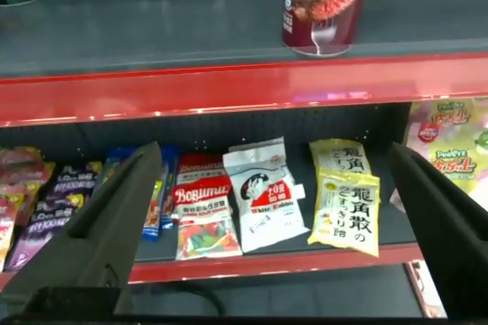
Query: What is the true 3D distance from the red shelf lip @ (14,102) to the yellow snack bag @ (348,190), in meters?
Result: 0.576 m
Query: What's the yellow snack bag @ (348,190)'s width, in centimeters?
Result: 12.3 cm
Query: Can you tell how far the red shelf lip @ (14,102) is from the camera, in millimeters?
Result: 244 mm
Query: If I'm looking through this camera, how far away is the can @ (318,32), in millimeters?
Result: 238 mm
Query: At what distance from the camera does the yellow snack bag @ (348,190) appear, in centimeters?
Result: 63.6 cm
